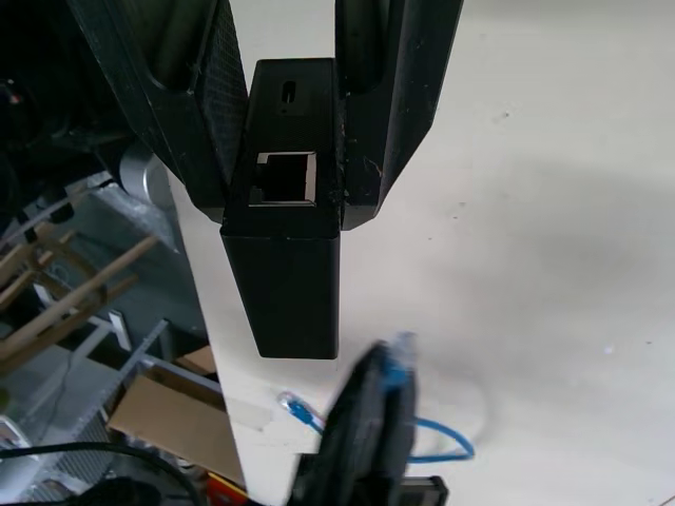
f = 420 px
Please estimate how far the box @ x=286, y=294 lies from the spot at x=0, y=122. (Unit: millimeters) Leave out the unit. 320
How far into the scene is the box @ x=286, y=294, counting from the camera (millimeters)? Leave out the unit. 85
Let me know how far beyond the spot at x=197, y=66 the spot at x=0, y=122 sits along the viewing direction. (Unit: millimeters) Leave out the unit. 228
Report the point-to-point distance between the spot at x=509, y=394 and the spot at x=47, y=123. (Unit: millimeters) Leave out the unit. 398
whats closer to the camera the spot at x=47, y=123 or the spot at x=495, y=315 spot at x=495, y=315
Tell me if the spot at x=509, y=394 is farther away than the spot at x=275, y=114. Yes.
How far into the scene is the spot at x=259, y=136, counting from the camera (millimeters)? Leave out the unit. 82
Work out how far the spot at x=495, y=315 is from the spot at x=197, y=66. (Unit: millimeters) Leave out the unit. 220
